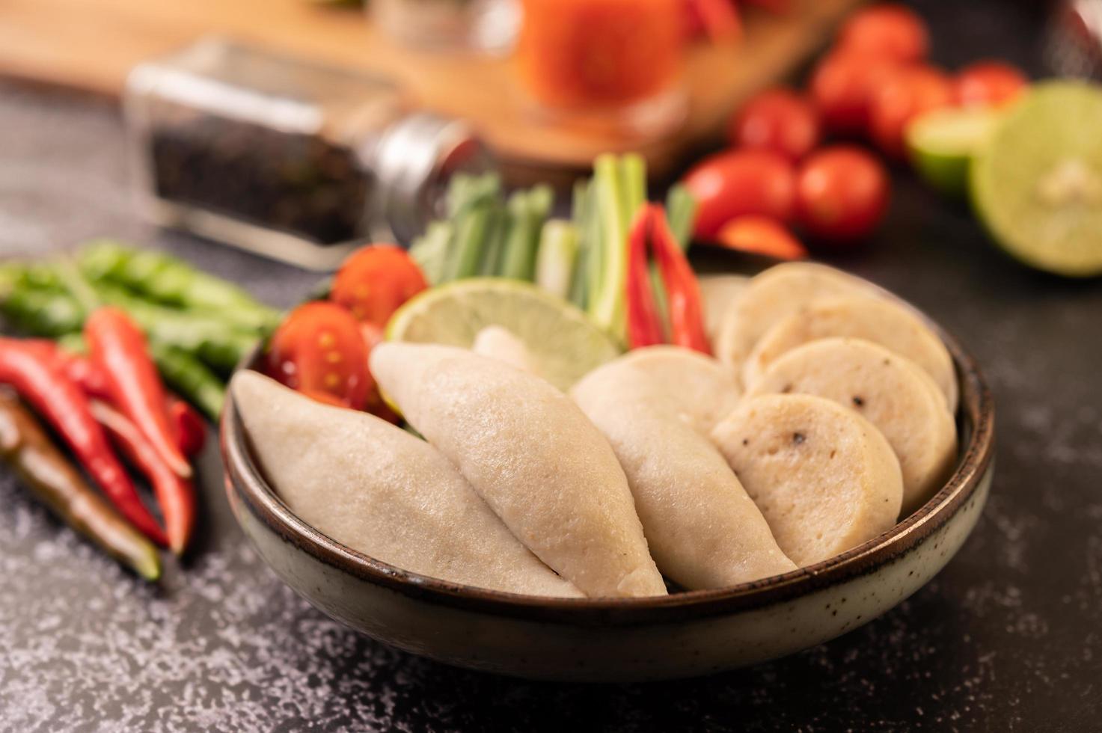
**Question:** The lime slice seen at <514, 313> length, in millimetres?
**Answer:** 55 mm

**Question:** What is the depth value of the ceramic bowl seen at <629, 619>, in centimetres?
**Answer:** 33.3 cm

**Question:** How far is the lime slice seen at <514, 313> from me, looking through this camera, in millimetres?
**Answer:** 438 mm

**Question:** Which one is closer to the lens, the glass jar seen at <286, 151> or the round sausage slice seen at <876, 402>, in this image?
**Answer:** the round sausage slice

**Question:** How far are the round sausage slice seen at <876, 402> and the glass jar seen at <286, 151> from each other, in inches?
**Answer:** 10.1 in

